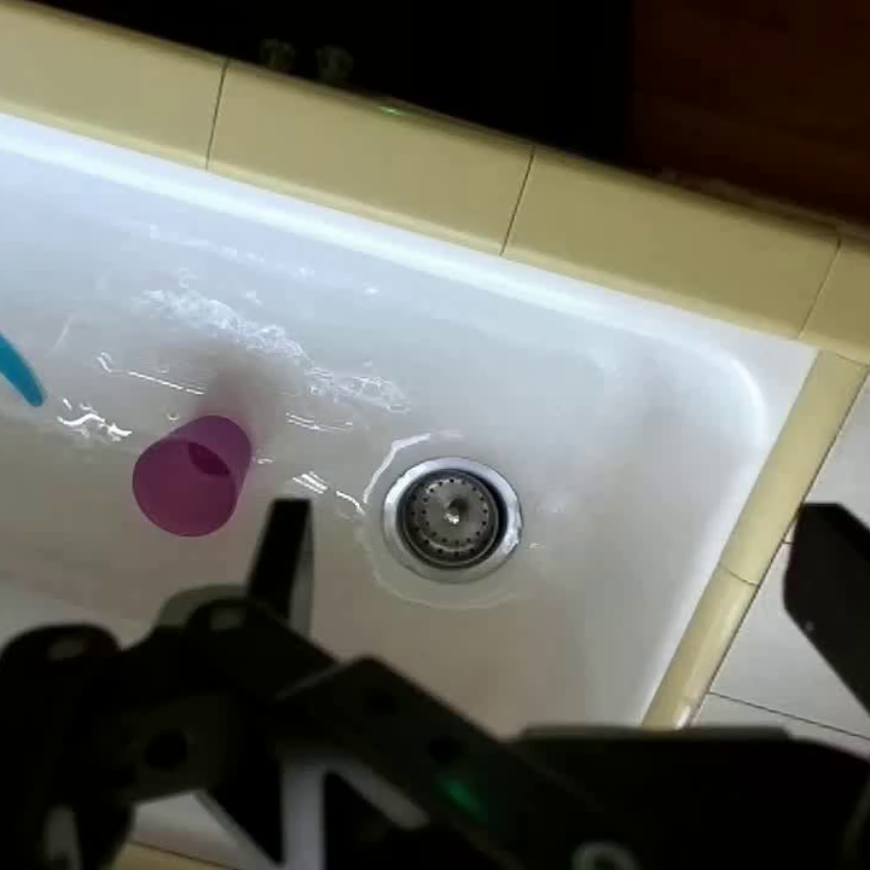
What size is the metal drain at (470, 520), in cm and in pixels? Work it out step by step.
Real span ≈ 11.0 cm
Endpoints: (383, 520), (520, 520)
Apparent span = 520 - 383 = 137 px
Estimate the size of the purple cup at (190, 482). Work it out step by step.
Real span ≈ 9.7 cm
Endpoints: (143, 513), (250, 445)
Apparent span = √((250 - 143)² + (513 - 445)²) = 127 px
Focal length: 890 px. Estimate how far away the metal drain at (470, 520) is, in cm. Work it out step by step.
Distance from the camera = focal length × real span / apparent span = 890 × 11.0 / 137 = 71.5 cm
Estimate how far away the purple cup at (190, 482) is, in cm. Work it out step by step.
Distance from the camera = focal length × real span / apparent span = 890 × 9.7 / 127 = 68.0 cm
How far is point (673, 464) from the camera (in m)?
0.597
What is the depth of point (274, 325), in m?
0.667
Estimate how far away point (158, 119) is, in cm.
43.9
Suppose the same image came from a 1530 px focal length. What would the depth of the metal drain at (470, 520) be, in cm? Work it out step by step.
Distance from the camera = focal length × real span / apparent span = 1530 × 11.0 / 137 = 122.8 cm
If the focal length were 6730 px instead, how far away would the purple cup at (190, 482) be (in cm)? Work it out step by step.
Distance from the camera = focal length × real span / apparent span = 6730 × 9.7 / 127 = 514.0 cm
